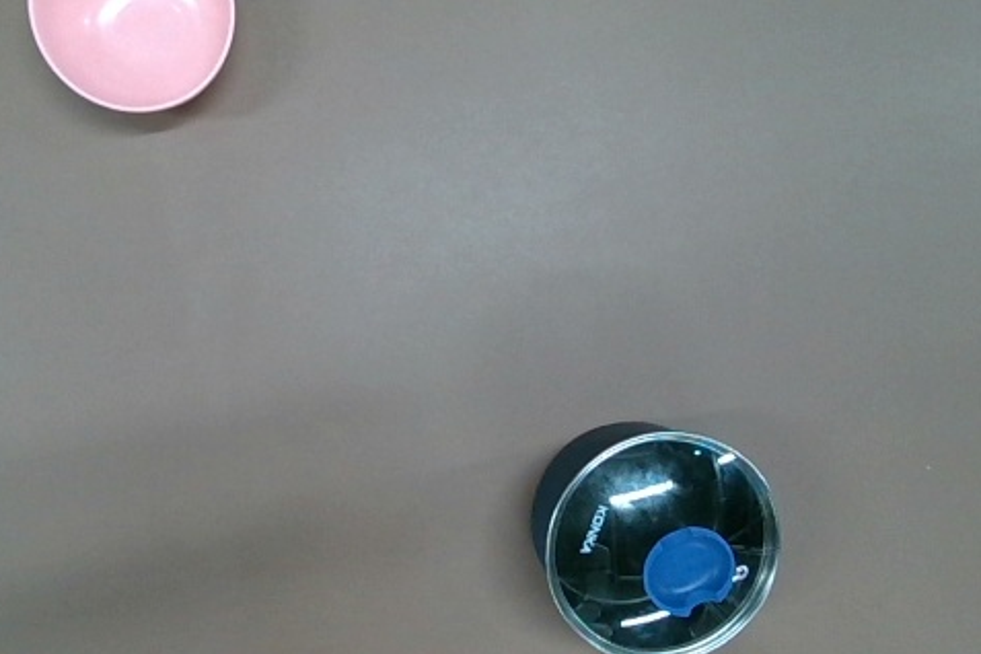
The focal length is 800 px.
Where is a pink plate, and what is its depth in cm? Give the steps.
Location: (132, 1)
Endpoints: (29, 7), (233, 7)
Span in pixels = 233 − 29 = 204 px
True span ≈ 13.4 cm
Distance from the camera = focal length × true span ÷ span in pixels = 800 × 13.4 ÷ 204 = 52.5 cm
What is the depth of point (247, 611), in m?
0.640
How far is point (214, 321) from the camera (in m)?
0.608
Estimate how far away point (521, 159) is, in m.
0.604
